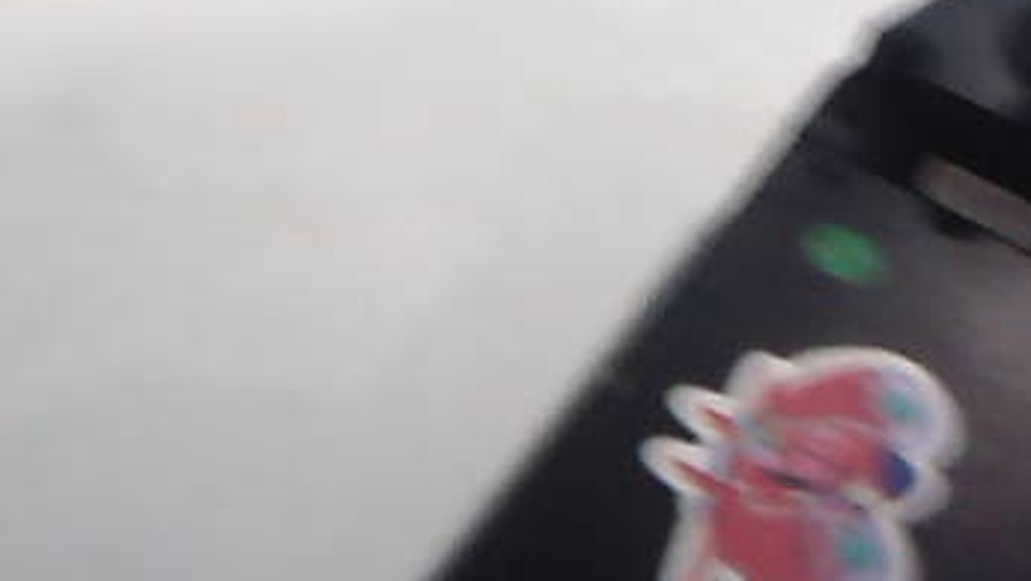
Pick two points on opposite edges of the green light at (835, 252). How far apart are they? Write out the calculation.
Real size ≈ 1.3 cm
Endpoints: (803, 244), (887, 265)
Size in pixels = √((887 − 803)² + (265 − 244)²) = 87 px
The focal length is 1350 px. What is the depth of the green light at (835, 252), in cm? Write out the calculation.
Depth = focal length × real size ÷ size in pixels = 1350 × 1.3 ÷ 87 = 20.2 cm
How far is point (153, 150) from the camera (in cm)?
21.9
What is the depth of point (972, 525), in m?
0.179
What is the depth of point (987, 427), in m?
0.189
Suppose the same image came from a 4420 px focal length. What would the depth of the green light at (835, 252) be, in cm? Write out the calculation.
Depth = focal length × real size ÷ size in pixels = 4420 × 1.3 ÷ 87 = 66.0 cm
